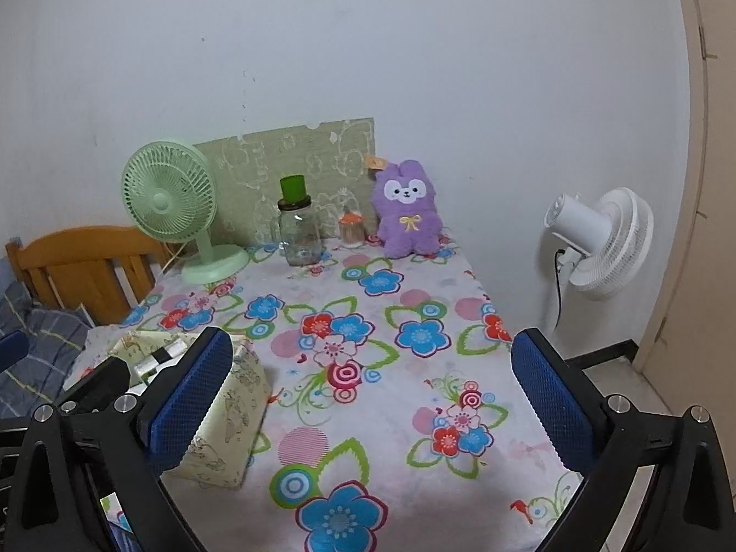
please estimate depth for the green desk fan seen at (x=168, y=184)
Looking through the camera, the green desk fan seen at (x=168, y=184) is about 546 mm away.
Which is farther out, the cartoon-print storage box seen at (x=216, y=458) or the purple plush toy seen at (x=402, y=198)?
Between the cartoon-print storage box seen at (x=216, y=458) and the purple plush toy seen at (x=402, y=198), the one lying at greater depth is the purple plush toy.
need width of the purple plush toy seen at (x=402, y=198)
Edge to edge, the purple plush toy seen at (x=402, y=198) spans 122 mm.
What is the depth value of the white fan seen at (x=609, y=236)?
The photo places the white fan seen at (x=609, y=236) at a depth of 639 mm.
